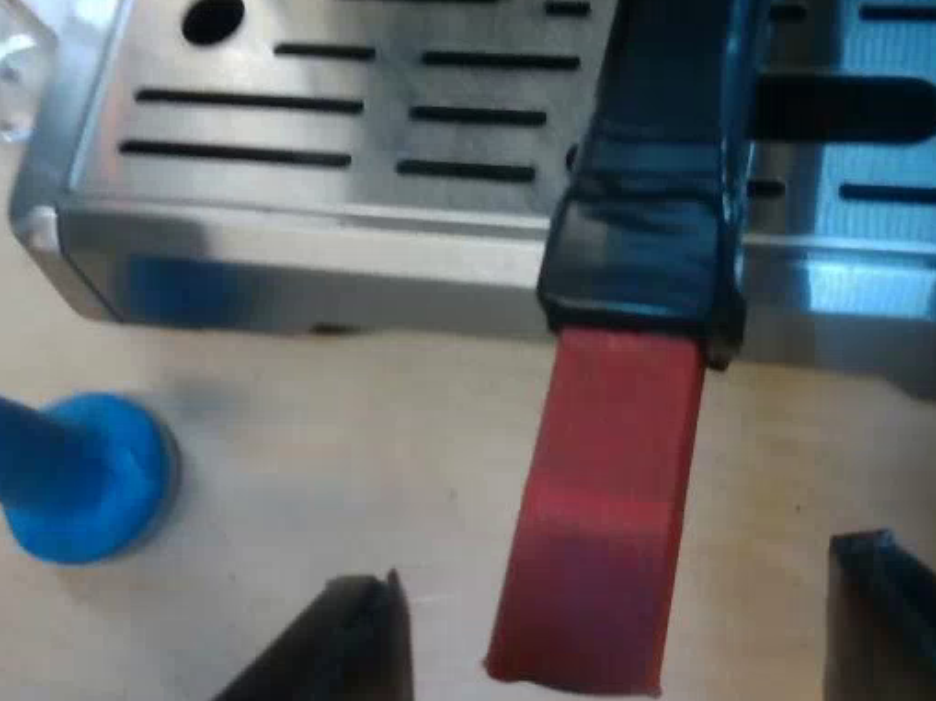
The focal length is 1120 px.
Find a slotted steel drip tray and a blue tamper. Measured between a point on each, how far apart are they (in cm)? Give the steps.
Slotted steel drip tray: at (359, 124), depth ≈ 29.0 cm
Blue tamper: at (74, 473), depth ≈ 30.5 cm
Difference in the image plane ≈ 12.1 cm
Depth difference = 30.5 − 29.0 = 1.5 cm
Straight-line distance = √(difference in the image plane² + depth difference²) = √(12.1² + 1.5²) = 12.2 cm
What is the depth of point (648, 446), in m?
0.145
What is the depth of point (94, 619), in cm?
32.4
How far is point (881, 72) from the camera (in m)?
0.268
